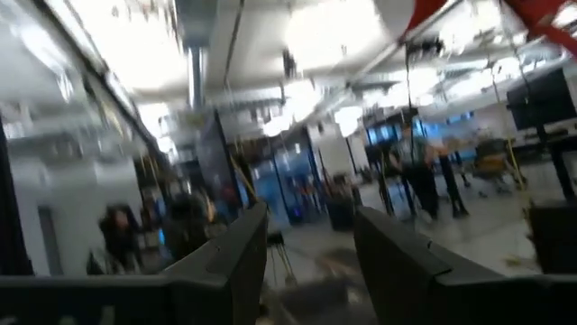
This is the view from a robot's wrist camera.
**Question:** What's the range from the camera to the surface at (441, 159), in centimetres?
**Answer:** 458.6 cm

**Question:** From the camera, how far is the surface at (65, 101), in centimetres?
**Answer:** 341.3 cm

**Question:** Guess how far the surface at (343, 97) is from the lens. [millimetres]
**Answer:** 5036 mm

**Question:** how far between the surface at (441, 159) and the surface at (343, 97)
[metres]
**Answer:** 1.858 m

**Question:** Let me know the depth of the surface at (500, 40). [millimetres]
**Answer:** 3756 mm

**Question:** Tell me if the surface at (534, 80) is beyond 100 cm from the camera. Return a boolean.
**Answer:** true

